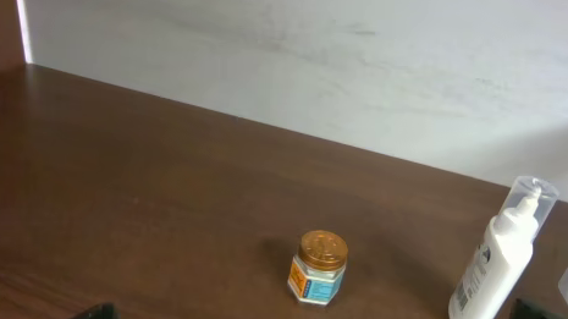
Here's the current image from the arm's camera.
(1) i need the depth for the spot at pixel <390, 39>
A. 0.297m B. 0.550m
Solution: B
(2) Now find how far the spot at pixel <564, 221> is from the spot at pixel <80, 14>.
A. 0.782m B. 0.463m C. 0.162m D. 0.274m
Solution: A
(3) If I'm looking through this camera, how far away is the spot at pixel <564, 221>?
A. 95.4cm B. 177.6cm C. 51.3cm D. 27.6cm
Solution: C
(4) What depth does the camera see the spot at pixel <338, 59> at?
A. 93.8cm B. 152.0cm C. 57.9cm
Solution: C
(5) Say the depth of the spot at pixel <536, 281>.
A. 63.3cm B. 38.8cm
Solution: B
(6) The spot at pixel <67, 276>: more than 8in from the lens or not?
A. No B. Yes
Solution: B
